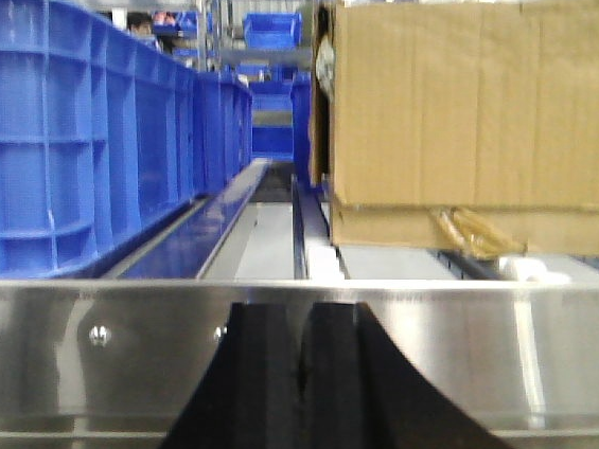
Operator: Distance of the point at (x=190, y=438) from the lens? A rough figure will do.
Robot: It's about 7 cm away.
Operator: How far does the camera sit from the point at (x=344, y=323)? A rough figure will do.
Robot: Estimated at 11 cm.
Operator: Camera-to-point at (x=398, y=19) range? A rough figure will do.
Robot: Roughly 38 cm.
Operator: How far off is the point at (x=460, y=133) from whoever took this picture? A rough figure will do.
Robot: About 39 cm from the camera.
Operator: Compared with the point at (x=35, y=103), is the point at (x=574, y=336) farther from the camera? Answer yes or no.
Robot: no
